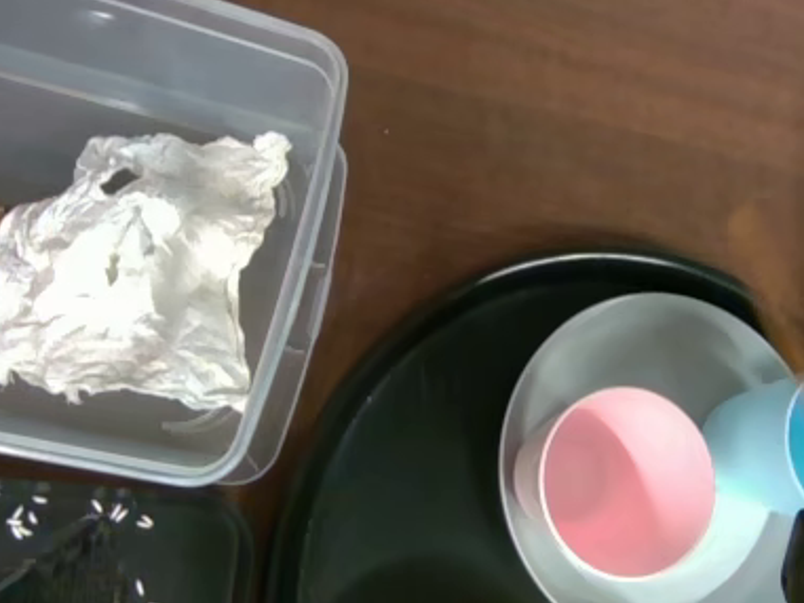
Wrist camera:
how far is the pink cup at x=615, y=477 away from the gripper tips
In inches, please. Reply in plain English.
The Euclidean distance from the gripper fingertips to the pink cup at x=615, y=477 is 8.4 inches.
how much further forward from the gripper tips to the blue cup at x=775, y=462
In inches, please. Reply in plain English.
Projected onto the approach axis, the distance from the fingertips to the blue cup at x=775, y=462 comes to 7.0 inches.
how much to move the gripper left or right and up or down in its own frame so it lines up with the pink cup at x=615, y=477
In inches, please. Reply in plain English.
The in-plane displacement from the gripper axis to the pink cup at x=615, y=477 amounts to 2.6 inches right and 4.8 inches down.
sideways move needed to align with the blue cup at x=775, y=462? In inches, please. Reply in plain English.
Lining my fingers up with the blue cup at x=775, y=462 takes a sideways move of 5.6 inches right.
